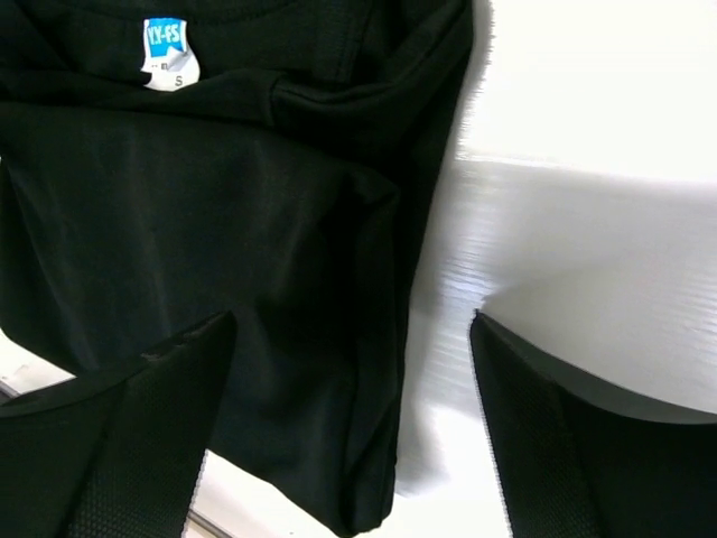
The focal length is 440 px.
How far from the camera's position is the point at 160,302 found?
194mm

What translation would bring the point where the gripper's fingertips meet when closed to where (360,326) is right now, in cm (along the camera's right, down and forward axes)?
(0.3, 0.2, 0.3)

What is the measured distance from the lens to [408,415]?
0.180 metres

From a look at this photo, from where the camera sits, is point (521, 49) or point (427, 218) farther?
point (427, 218)

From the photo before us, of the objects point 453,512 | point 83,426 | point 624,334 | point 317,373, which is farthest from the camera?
point 453,512

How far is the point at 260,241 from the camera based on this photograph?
0.149 meters

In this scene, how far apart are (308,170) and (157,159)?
66 millimetres

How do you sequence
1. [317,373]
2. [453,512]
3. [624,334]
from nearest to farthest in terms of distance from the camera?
[624,334], [317,373], [453,512]

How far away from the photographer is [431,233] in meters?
0.144

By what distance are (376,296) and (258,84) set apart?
0.076 metres

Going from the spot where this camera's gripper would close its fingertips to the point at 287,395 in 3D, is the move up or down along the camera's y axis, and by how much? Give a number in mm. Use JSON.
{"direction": "down", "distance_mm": 30}

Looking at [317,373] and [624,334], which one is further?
[317,373]

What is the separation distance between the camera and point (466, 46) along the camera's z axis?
11.4 centimetres

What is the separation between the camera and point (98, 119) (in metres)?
0.171

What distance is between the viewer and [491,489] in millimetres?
173

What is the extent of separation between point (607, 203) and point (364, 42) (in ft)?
0.258

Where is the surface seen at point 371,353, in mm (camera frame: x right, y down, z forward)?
(1, 31, 154)

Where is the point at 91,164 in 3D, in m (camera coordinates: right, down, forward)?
(-0.116, -0.042, 0.181)

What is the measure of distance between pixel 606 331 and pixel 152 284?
0.178 meters

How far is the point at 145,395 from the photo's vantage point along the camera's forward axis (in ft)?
0.302

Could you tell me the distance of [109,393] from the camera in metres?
0.081

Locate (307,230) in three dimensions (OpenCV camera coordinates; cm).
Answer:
(-1.9, -1.1, 13.5)

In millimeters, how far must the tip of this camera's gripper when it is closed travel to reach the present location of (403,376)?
30

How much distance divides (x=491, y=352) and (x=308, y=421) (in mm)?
82

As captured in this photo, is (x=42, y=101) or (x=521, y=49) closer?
(x=521, y=49)

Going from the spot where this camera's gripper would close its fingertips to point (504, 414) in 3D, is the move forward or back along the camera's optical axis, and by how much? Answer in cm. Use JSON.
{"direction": "back", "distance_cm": 3.6}
